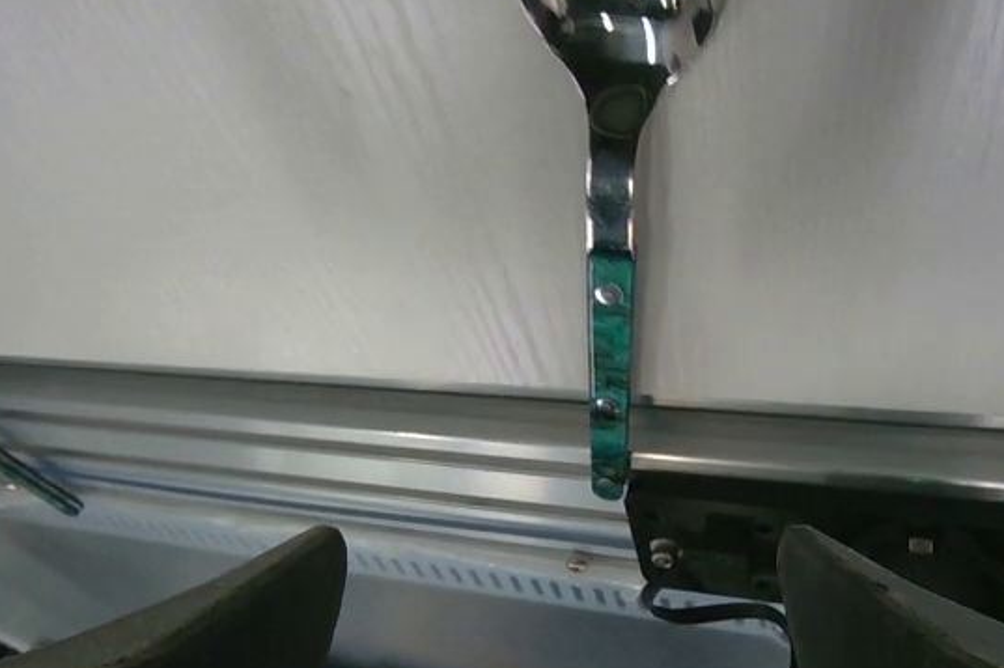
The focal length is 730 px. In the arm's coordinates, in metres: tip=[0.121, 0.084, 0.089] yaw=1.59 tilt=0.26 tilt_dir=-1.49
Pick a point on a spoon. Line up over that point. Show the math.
Spoon: pixel (626, 36)
Spot straight below the gripper: (629, 317)
Gap right in the picture ≈ -0.005 m
Gap up in the picture ≈ 0.069 m
Picture right, in the arm's axes = (cos(yaw), sin(yaw)) = (cos(1.59), sin(1.59)) = (-0.019, 1.000)
Picture up, in the arm's axes = (-sin(yaw), cos(yaw)) = (-1.000, -0.019)
Move = gap right * picture right + gap up * picture up = -0.005 * (-0.019, 1.000) + 0.069 * (-1.000, -0.019) = (-0.069, -0.006) m
Goal = tip + move = (0.121, 0.084) + (-0.069, -0.006) = (0.052, 0.078) m
Distance to move = sqrt((-0.069)^2 + (-0.006)^2) = 0.069 m
Lined up before the move (within 0.02 m)? 0.069 >= 0.02, so no
